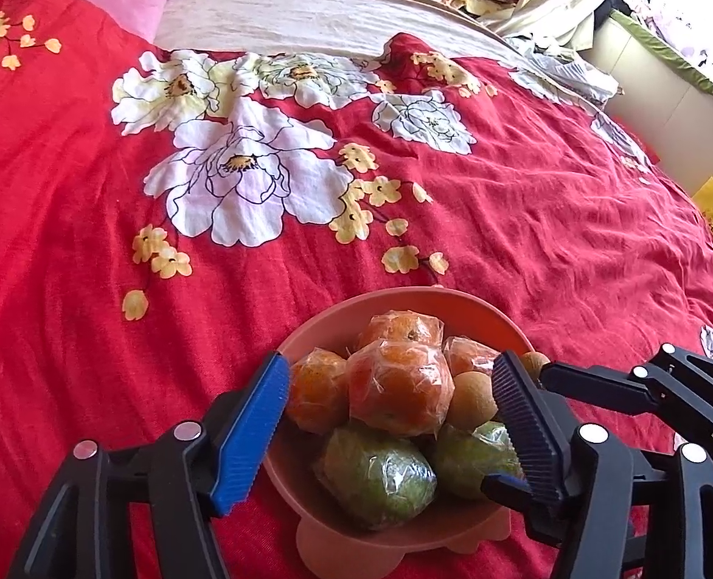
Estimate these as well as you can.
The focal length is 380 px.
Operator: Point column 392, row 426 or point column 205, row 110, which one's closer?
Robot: Closer: point column 392, row 426
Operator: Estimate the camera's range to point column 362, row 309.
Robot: The depth is 19.8 centimeters.
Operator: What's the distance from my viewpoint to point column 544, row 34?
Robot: About 120.6 centimeters.
